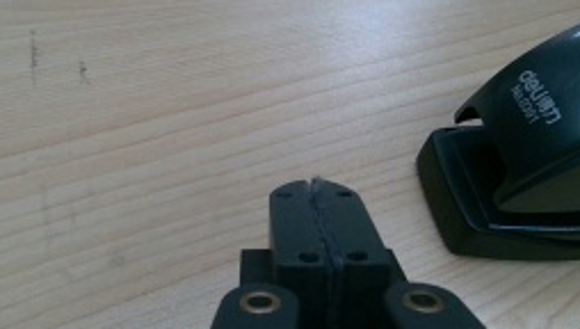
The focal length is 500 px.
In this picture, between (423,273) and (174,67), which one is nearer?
(423,273)

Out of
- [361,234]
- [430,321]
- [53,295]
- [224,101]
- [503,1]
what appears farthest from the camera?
[503,1]

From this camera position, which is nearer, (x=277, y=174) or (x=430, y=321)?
(x=430, y=321)

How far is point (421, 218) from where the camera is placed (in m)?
0.176

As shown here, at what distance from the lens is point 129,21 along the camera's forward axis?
244 mm

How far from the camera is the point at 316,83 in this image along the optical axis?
22.0 cm

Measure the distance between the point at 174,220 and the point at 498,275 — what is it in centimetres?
10.9

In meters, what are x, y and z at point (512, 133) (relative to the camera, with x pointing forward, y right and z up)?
(0.144, 0.063, 0.008)

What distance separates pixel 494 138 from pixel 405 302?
0.093 meters

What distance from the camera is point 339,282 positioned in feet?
0.262

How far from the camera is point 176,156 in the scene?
0.619 ft

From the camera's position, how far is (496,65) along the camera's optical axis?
0.771 feet

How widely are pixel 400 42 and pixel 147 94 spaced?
0.398 feet

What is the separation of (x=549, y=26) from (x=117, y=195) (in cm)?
22.2

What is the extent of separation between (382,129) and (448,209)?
5.1 cm

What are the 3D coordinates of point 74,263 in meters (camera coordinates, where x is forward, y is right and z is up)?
(0.156, -0.071, -0.032)

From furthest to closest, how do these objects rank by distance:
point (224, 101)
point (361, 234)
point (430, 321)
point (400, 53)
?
1. point (400, 53)
2. point (224, 101)
3. point (361, 234)
4. point (430, 321)

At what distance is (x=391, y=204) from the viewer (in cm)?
18.0

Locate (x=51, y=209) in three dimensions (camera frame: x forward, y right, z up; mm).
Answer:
(170, -85, -16)

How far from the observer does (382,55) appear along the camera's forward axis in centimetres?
23.5

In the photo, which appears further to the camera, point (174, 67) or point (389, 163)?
point (174, 67)

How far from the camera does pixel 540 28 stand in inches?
10.06

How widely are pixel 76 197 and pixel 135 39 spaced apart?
94mm
